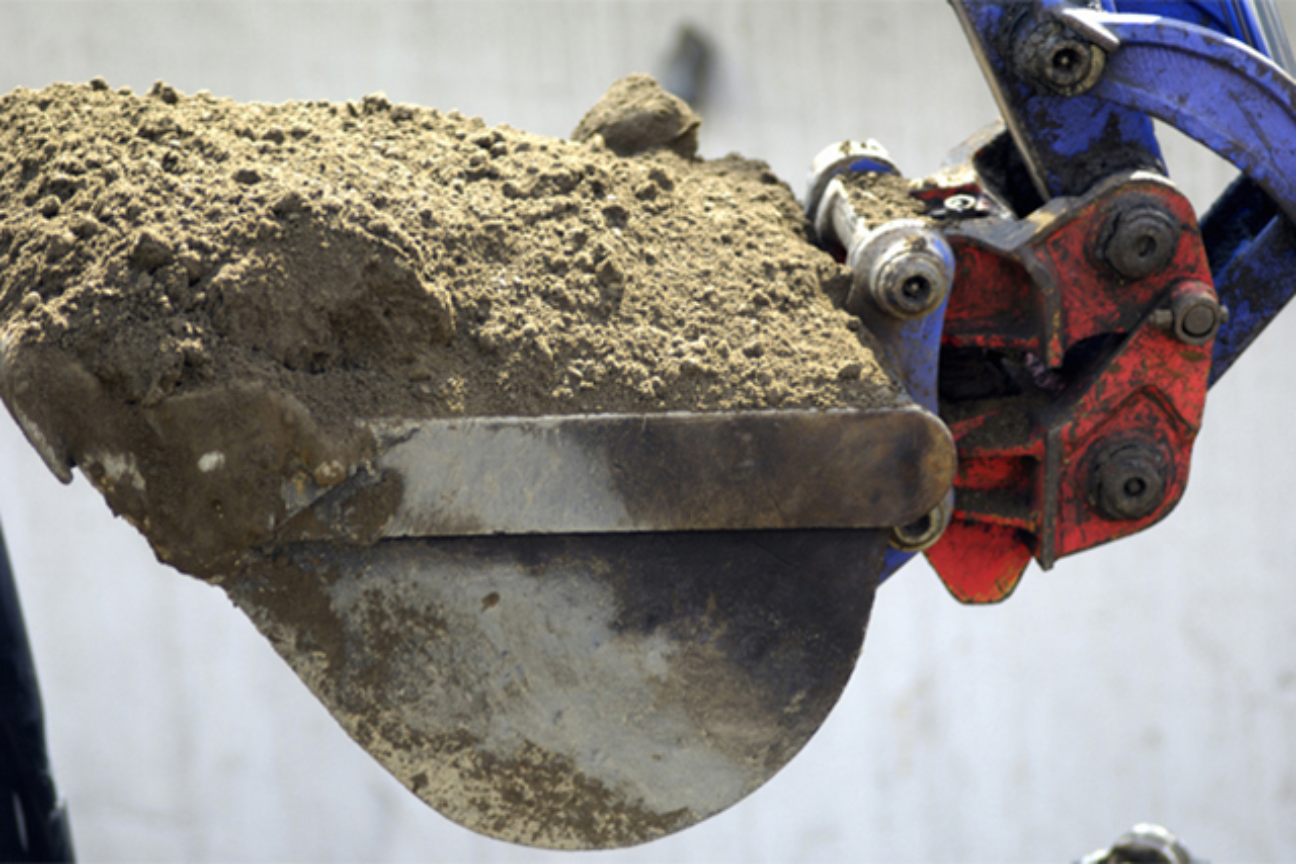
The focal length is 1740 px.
> Camera-to-red metal bracket at (1072, 377) range?
[A] 127.0 centimeters
[B] 460.4 centimeters
[C] 66.7 centimeters
[D] 241.8 centimeters
A
> distance camera the bolt head at (1058, 57)
[A] 64.0 centimeters
[B] 118.6 centimeters
B
> How far away from the viewer does pixel (385, 353) sit?
[A] 48.6 centimeters
[B] 32.4 centimeters
[C] 108.9 centimeters
[D] 72.7 centimeters
C
